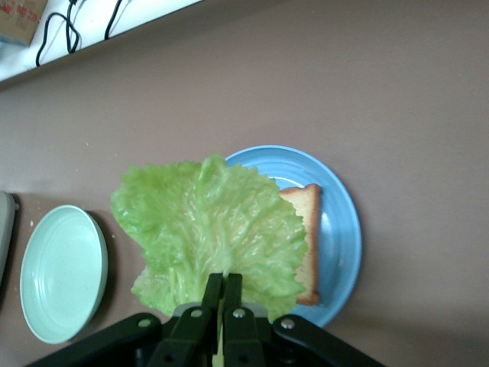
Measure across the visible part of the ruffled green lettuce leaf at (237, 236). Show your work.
Physical span ~ 9.9 cm
Endpoints: (125, 231), (304, 239)
Span in the image = sqrt((304 - 125)**2 + (239 - 231)**2) = 179 px
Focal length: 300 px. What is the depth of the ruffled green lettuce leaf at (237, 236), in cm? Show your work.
Distance = focal length * physical span / span in the image = 300 * 9.9 / 179 = 16.6 cm
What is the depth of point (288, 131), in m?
0.34
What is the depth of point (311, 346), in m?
0.10
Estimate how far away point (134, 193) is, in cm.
16.2
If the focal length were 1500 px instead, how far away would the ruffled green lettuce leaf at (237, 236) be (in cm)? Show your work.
Distance = focal length * physical span / span in the image = 1500 * 9.9 / 179 = 83.0 cm
